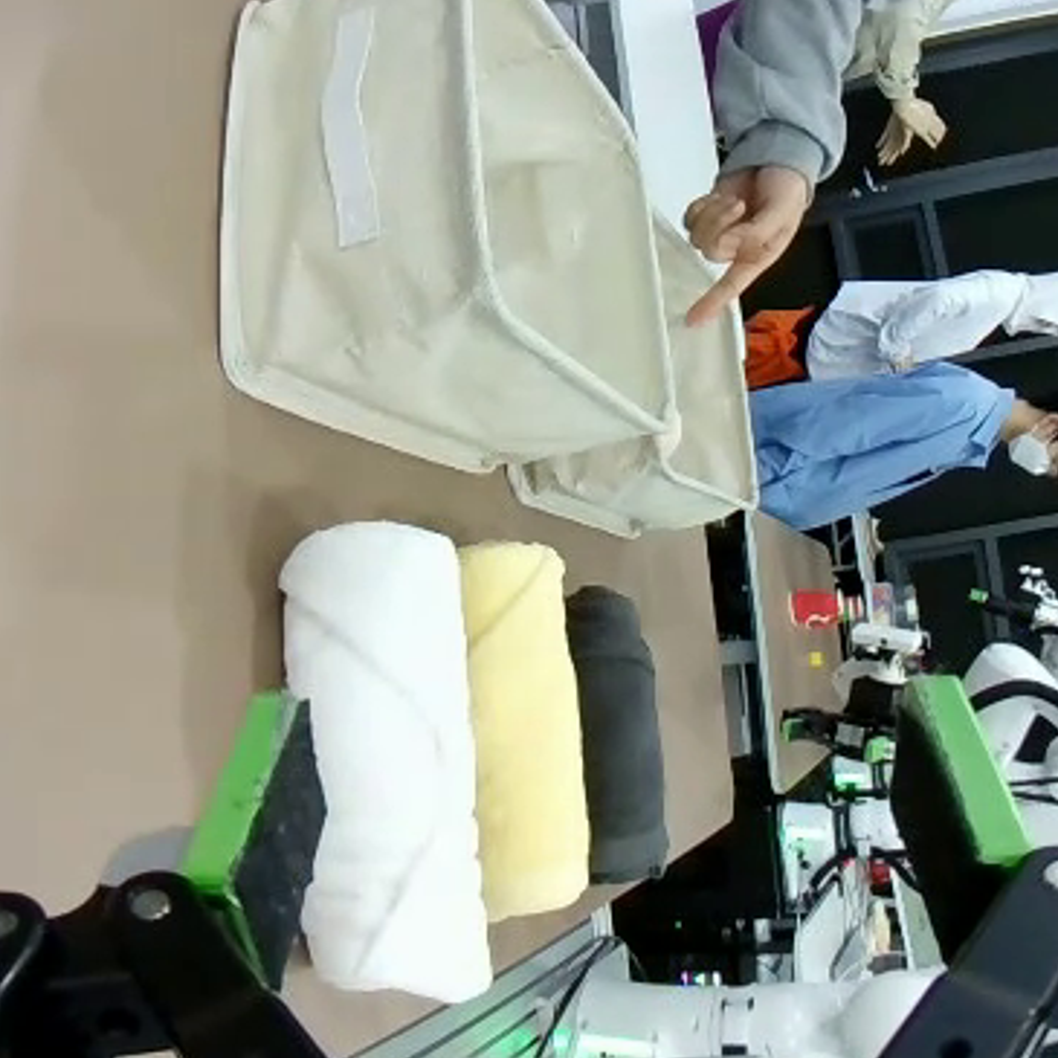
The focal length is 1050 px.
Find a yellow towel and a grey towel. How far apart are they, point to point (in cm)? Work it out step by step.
Yellow towel: pixel (526, 720), depth ≈ 56.3 cm
Grey towel: pixel (624, 763), depth ≈ 68.9 cm
Difference across the image ≈ 9.0 cm
Depth difference = 68.9 - 56.3 = 12.6 cm
Total distance = √(difference across the image² + depth difference²) = √(9.0² + 12.6²) = 15.5 cm
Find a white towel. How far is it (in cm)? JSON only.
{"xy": [372, 589], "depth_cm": 44.1}
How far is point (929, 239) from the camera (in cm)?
422.6
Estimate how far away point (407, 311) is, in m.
0.440
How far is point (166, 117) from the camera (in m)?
0.444
